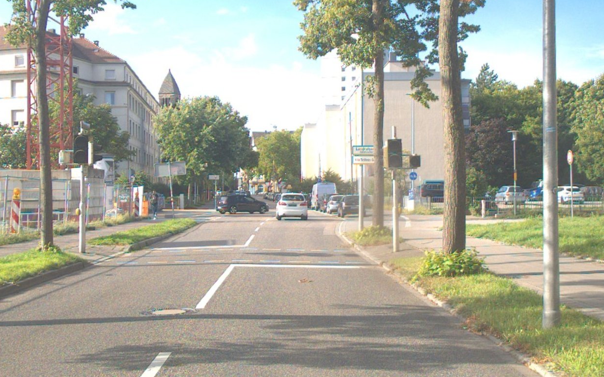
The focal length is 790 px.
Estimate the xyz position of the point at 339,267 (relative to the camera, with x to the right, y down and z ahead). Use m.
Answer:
(0.89, 1.76, 18.55)

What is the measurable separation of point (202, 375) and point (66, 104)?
4893 centimetres

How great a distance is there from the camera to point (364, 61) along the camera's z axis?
25.0 meters

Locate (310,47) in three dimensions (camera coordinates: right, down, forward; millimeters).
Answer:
(275, -4698, 27549)

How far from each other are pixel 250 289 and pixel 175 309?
8.53ft

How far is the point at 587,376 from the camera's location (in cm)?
655

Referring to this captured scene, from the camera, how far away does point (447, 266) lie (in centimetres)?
1385

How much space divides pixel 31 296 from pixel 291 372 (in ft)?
25.0

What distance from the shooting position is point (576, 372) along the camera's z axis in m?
6.77

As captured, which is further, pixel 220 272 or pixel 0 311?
pixel 220 272

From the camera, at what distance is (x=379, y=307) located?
1156cm

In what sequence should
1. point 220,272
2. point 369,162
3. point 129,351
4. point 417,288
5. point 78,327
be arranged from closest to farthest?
point 129,351, point 78,327, point 417,288, point 220,272, point 369,162

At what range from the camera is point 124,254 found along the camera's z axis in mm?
23380

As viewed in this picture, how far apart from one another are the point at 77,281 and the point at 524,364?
10.5 metres

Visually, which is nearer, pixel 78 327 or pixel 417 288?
pixel 78 327

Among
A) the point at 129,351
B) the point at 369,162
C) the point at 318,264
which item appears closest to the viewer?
the point at 129,351

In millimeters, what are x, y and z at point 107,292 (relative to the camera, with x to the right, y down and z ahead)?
(-3395, 1727, 13697)

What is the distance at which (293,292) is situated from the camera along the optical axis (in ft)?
43.9

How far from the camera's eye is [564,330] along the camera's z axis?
8.57m

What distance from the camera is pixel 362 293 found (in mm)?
13265

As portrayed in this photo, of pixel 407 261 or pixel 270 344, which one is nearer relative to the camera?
pixel 270 344

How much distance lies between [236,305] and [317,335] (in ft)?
8.75

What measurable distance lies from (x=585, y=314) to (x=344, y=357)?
349cm
